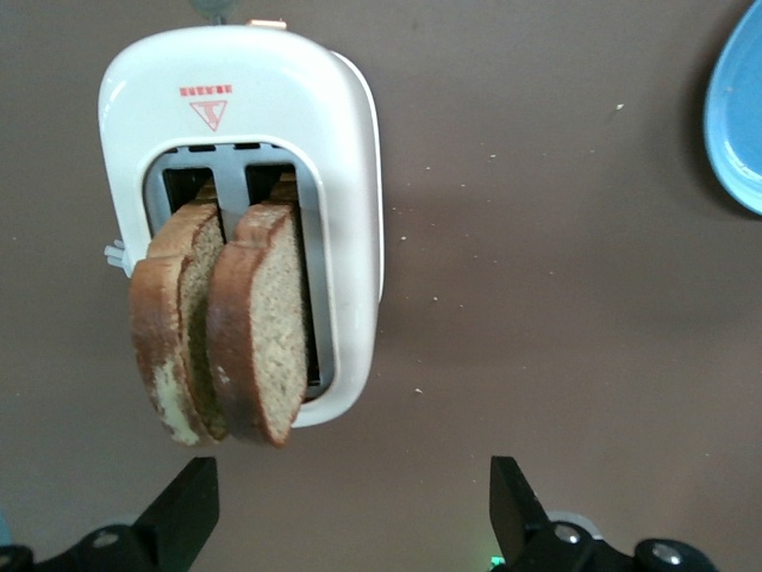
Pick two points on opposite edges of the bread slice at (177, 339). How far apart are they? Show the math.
True span ≈ 10.5 cm
Endpoints: (175, 213), (179, 440)
Apparent span = √((179 - 175)² + (440 - 213)²) = 227 px
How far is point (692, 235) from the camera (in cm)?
39.7
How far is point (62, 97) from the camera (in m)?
0.360
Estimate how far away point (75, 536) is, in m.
0.550
